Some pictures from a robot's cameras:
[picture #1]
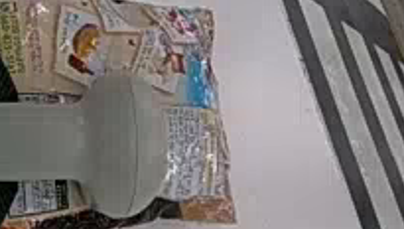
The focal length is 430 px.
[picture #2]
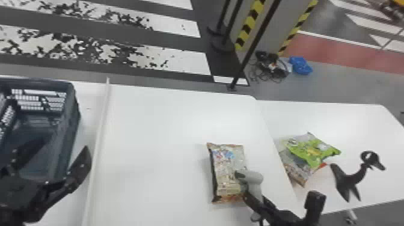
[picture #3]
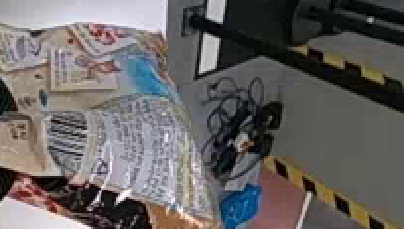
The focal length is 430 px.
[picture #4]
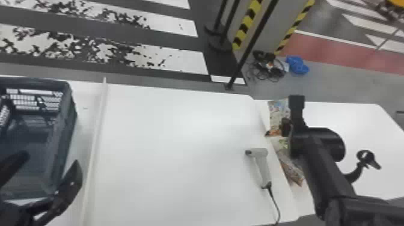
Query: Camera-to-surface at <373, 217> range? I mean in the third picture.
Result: The z-distance from the camera to the surface at <373, 217> is 212.0 cm.
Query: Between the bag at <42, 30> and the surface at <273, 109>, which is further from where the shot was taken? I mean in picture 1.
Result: When the surface at <273, 109> and the bag at <42, 30> are compared by camera distance, the farther is the surface at <273, 109>.
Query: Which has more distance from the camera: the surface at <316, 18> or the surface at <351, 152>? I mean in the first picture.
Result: In terms of distance to the camera, between the surface at <351, 152> and the surface at <316, 18> the larger belongs to the surface at <316, 18>.
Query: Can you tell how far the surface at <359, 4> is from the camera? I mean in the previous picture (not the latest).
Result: The depth of the surface at <359, 4> is 234.9 cm.
